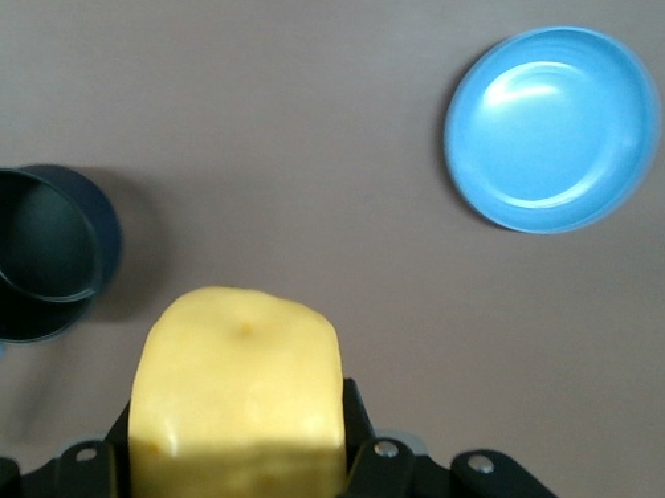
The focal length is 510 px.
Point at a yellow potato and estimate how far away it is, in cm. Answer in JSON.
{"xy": [237, 415], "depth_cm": 11.1}
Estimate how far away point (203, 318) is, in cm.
12.7
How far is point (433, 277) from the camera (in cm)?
54.5
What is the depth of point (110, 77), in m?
0.516
